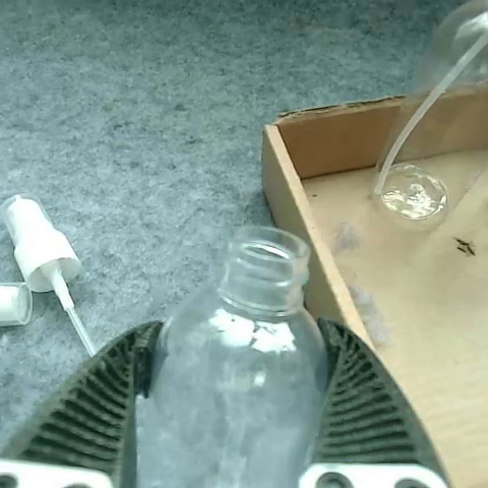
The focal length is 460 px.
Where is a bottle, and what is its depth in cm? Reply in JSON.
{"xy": [241, 371], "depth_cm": 9.1}
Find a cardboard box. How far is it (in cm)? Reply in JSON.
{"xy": [460, 314], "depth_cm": 19.3}
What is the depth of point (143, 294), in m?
0.199
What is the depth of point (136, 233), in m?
0.215
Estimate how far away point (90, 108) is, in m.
0.260
